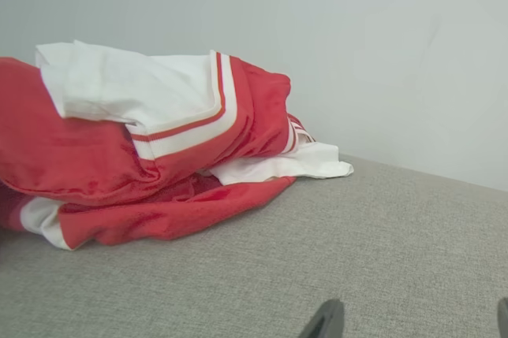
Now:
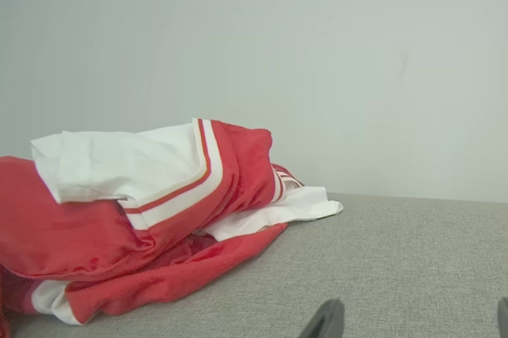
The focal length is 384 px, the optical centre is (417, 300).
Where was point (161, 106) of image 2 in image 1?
[173, 33]
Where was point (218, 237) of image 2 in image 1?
[224, 180]
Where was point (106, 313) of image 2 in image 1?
[99, 241]
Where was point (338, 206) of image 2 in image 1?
[349, 168]
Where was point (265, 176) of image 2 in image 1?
[279, 124]
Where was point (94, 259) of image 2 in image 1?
[93, 183]
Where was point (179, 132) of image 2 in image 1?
[196, 63]
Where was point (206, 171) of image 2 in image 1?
[220, 109]
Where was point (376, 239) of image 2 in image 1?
[386, 209]
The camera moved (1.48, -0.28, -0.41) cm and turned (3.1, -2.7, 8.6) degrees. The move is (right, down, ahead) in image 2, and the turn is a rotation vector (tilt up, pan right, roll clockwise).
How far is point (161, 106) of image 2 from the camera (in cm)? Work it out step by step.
Same point in image 1: (173, 33)
Lens distortion: too large to triangulate
Depth by eye ≈ 56.0 cm
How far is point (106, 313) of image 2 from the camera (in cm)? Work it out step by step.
Same point in image 1: (99, 241)
Lens distortion: too large to triangulate
Depth by eye ≈ 24.4 cm
